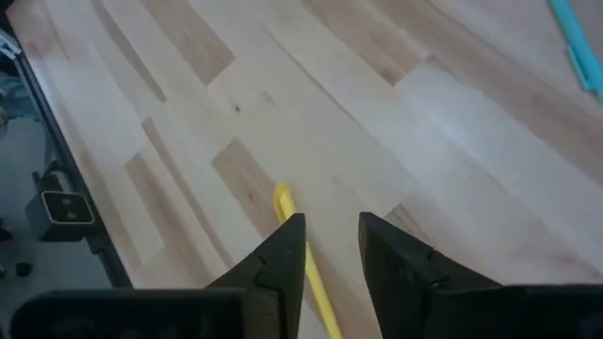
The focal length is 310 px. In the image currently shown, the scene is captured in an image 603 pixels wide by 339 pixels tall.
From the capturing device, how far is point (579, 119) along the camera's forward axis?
0.725ft

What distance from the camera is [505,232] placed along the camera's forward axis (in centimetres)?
22.0

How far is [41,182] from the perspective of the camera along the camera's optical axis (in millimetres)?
323

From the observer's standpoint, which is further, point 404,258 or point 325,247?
point 325,247

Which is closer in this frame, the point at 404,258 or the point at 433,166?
the point at 404,258

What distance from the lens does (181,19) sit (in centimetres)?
37.1

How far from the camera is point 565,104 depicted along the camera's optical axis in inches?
8.89

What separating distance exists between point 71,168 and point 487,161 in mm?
449

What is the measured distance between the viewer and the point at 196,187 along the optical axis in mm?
311

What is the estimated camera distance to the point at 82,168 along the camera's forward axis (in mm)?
368

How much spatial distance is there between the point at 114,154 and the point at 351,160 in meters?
0.278

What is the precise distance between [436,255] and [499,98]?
22.6cm

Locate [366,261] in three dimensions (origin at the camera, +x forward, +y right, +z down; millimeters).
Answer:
(95, 20, 28)

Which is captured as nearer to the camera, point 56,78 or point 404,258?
point 404,258

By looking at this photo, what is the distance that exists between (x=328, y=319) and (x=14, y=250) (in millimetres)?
1838

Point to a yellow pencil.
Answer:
(310, 263)

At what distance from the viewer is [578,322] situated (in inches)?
1.42

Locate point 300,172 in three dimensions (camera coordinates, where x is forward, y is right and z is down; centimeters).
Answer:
(28.0, -0.2, 0.1)
